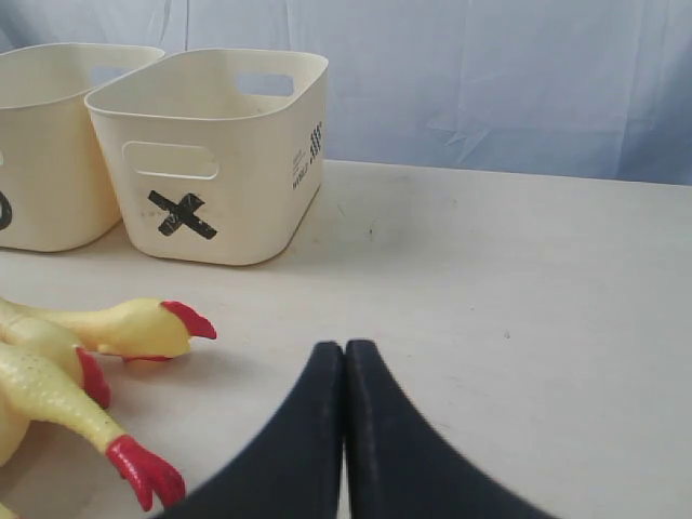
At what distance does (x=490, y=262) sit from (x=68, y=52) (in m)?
0.535

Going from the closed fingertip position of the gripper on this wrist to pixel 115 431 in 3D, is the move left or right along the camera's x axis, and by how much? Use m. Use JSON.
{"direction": "left", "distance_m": 0.109}

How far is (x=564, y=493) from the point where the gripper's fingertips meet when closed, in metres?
0.240

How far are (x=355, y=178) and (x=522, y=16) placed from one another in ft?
0.993

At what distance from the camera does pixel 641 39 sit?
0.667 metres

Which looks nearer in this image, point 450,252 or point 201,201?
point 201,201

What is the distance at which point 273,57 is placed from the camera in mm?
605

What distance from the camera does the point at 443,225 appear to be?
1.788 ft

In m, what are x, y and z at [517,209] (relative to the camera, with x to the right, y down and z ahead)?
(0.187, -0.029, 0.576)

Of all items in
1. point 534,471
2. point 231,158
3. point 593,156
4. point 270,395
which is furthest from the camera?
point 593,156

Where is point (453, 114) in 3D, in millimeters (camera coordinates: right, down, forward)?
(156, -174, 761)

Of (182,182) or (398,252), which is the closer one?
(182,182)

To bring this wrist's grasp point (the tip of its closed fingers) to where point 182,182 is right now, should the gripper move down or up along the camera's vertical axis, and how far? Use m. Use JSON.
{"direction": "up", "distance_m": 0.075}

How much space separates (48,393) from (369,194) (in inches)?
15.72

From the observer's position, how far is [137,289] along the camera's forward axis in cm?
45.1

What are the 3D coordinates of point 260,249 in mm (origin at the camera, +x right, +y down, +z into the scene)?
(-74, 11, 467)

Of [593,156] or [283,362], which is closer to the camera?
[283,362]

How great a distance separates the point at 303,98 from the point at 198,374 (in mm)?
247

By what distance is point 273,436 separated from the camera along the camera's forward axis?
7.9cm

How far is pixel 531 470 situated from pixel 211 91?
507mm

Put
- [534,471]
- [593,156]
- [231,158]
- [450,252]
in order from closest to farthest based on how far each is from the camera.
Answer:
[534,471] < [231,158] < [450,252] < [593,156]

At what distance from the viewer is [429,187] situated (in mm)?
620

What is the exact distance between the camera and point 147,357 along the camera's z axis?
36.0 centimetres

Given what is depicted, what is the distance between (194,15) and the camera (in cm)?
77.0

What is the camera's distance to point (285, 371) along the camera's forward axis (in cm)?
37.2

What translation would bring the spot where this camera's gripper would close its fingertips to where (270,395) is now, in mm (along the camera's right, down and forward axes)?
(-48, 73, 234)

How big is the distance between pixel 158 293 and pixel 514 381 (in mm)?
287
